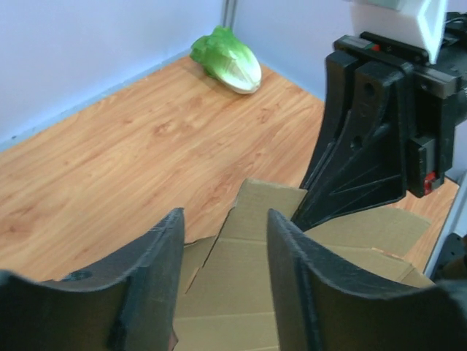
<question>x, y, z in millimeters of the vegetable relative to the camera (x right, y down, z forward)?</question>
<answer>[-5, -269, 695]</answer>
